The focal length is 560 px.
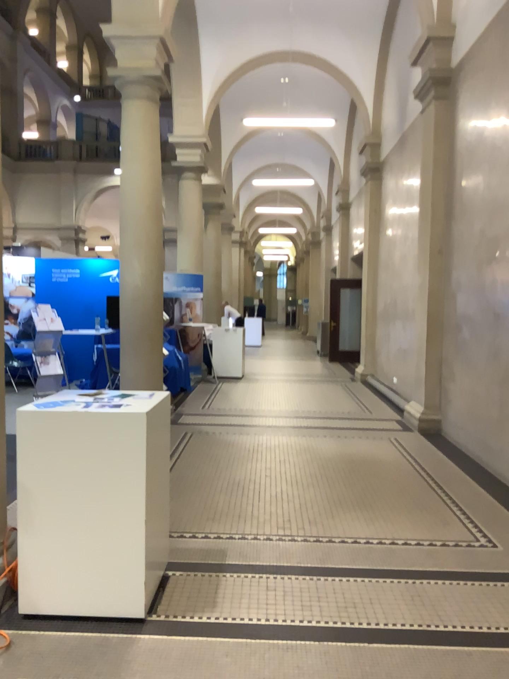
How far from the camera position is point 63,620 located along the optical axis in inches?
102

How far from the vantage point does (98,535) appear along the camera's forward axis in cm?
261

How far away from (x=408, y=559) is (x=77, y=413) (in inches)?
82.9

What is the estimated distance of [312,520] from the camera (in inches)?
153

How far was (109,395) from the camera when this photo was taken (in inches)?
113

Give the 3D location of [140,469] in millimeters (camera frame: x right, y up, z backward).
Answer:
(-520, -632, -2588)

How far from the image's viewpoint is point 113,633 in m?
2.50

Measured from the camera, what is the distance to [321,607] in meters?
2.76

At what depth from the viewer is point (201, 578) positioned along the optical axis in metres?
3.03

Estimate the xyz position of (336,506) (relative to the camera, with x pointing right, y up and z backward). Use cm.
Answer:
(61, -128, -412)

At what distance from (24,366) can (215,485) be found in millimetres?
2017

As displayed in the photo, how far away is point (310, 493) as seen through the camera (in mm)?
4387

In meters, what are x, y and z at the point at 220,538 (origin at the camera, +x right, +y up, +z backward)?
(-0.21, -1.31, -3.56)

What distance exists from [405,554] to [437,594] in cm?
46

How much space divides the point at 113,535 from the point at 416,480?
2937 millimetres

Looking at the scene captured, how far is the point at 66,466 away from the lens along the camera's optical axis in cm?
260
